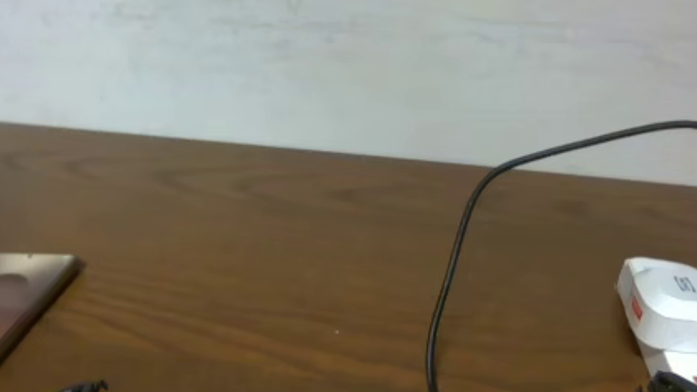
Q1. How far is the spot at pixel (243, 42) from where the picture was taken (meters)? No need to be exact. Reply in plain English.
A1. In this image, the depth of the spot at pixel (243, 42) is roughly 0.61 meters.

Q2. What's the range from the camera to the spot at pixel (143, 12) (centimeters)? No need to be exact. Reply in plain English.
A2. The camera is separated from the spot at pixel (143, 12) by 62 centimeters.

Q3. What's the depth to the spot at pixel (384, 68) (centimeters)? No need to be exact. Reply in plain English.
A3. From the lens, the spot at pixel (384, 68) is about 59 centimeters away.

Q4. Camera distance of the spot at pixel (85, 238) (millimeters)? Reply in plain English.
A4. Along the camera's viewing axis, the spot at pixel (85, 238) is 478 millimeters out.

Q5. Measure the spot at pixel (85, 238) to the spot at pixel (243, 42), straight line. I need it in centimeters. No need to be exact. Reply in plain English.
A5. The segment joining the spot at pixel (85, 238) and the spot at pixel (243, 42) has a length of 27 centimeters.

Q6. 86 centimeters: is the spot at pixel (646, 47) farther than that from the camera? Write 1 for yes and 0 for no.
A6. 0

